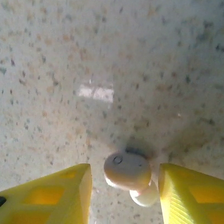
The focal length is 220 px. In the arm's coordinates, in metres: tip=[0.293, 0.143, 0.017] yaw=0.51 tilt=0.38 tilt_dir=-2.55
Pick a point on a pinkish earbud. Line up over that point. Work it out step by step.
Pinkish earbud: pixel (127, 169)
Going straight down, the gripper lands at: (124, 174)
Offset right in the image ≈ 0.002 m
Offset up in the image ≈ 0.005 m
Image right, in the arm's axes = (cos(yaw), sin(yaw)) = (cos(0.51), sin(0.51)) = (0.873, 0.488)
Image up, in the arm's axes = (-sin(yaw), cos(yaw)) = (-0.488, 0.873)
Move = offset right × image right + offset up × image up = 0.002 × (0.873, 0.488) + 0.005 × (-0.488, 0.873) = (-0.001, 0.005) m
New position = tip + move = (0.293, 0.143) + (-0.001, 0.005) = (0.292, 0.148) m
Distance to move = √((-0.001)² + 0.005²) = 0.005 m
Lined up already (within 0.02 m)? 0.005 < 0.02, so yes
